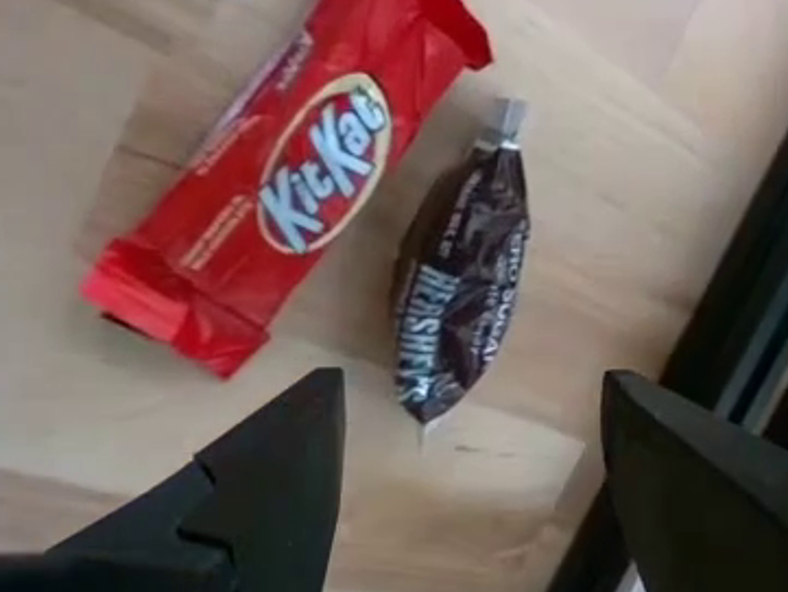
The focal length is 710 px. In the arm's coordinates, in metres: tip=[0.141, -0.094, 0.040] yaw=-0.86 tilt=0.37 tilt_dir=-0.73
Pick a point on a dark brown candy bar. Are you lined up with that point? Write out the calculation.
Dark brown candy bar: pixel (459, 263)
Where the gripper would land: (388, 306)
Gap right in the picture ≈ 0.014 m
Gap up in the picture ≈ 0.009 m
Picture right, in the arm's axes = (cos(yaw), sin(yaw)) = (cos(-0.86), sin(-0.86)) = (0.652, -0.758)
Picture up, in the arm's axes = (-sin(yaw), cos(yaw)) = (0.758, 0.652)
Move = gap right × picture right + gap up × picture up = 0.014 × (0.652, -0.758) + 0.009 × (0.758, 0.652) = (0.016, -0.005) m
Goal = tip + move = (0.141, -0.094) + (0.016, -0.005) = (0.157, -0.099) m
Length of the move = √(0.016² + (-0.005)²) = 0.017 m
Lined up (within 0.02 m)? 0.017 < 0.02, so yes
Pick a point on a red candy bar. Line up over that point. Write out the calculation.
Red candy bar: pixel (197, 278)
Where the gripper would land: (388, 306)
Gap right in the picture ≈ -0.040 m
Gap up in the picture ≈ 0.010 m
Picture right, in the arm's axes = (cos(yaw), sin(yaw)) = (cos(-0.86), sin(-0.86)) = (0.652, -0.758)
Picture up, in the arm's axes = (-sin(yaw), cos(yaw)) = (0.758, 0.652)
Move = gap right × picture right + gap up × picture up = -0.040 × (0.652, -0.758) + 0.010 × (0.758, 0.652) = (-0.019, 0.037) m
Goal = tip + move = (0.141, -0.094) + (-0.019, 0.037) = (0.122, -0.057) m
Length of the move = √((-0.019)² + 0.037²) = 0.042 m
Lined up to begin with (within 0.02 m)? 0.042 ≥ 0.02, so no
